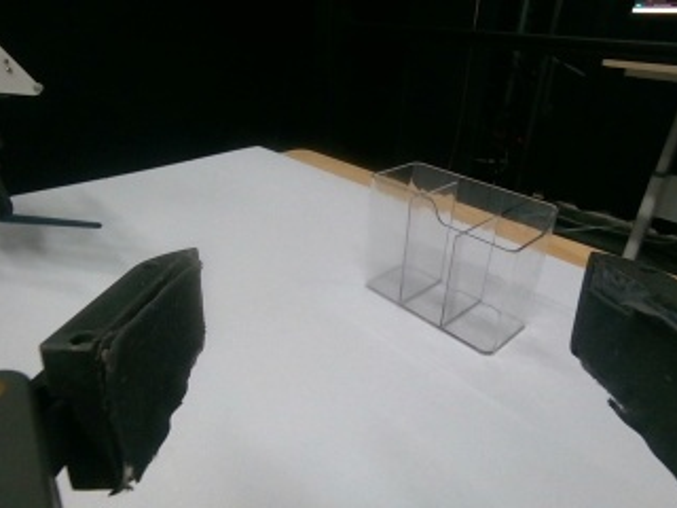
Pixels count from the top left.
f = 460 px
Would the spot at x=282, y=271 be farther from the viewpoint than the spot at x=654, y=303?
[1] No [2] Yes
2
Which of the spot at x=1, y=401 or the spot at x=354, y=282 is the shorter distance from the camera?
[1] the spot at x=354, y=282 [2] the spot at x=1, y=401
2
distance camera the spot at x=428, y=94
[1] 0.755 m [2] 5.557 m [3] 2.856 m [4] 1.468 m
4
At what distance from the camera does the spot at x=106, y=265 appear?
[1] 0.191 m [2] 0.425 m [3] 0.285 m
2
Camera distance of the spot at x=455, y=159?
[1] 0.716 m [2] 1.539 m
2
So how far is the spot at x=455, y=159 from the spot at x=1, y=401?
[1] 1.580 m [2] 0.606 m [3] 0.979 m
1
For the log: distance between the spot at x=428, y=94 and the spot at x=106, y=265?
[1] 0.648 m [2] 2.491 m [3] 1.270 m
3
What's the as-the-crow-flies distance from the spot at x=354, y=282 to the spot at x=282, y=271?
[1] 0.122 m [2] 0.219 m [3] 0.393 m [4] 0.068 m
4
